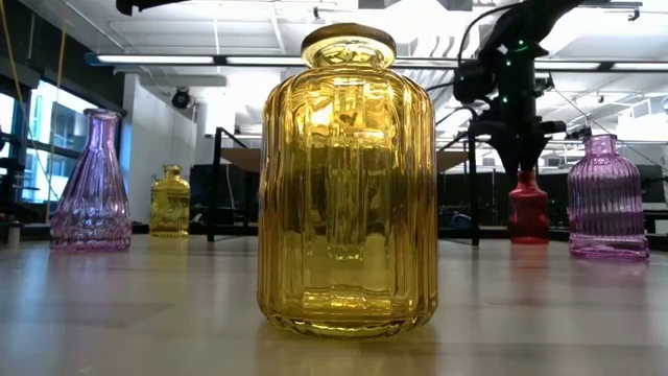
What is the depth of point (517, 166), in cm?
57.3
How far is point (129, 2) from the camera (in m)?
0.498
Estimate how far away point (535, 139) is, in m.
0.584
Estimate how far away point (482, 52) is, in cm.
59.4
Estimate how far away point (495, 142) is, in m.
0.575
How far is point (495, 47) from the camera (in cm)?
57.7
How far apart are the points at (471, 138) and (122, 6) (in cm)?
57.6
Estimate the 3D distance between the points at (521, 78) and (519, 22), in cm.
9.0
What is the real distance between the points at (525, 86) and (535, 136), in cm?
9.0
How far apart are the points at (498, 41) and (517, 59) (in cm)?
4.5
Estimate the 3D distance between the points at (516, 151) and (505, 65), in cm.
14.7
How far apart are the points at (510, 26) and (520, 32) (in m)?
0.018
